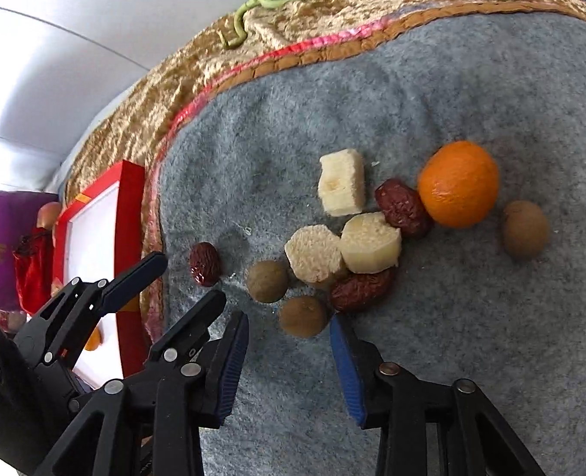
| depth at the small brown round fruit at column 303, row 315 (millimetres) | 121 |
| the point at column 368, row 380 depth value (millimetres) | 71 |
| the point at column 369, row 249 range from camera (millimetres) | 108 |
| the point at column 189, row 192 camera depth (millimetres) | 175 |
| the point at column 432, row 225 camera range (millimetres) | 106 |
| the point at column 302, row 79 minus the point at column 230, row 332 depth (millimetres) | 37 |
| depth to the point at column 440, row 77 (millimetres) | 95 |
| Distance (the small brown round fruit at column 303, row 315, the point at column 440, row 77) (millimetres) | 133 |
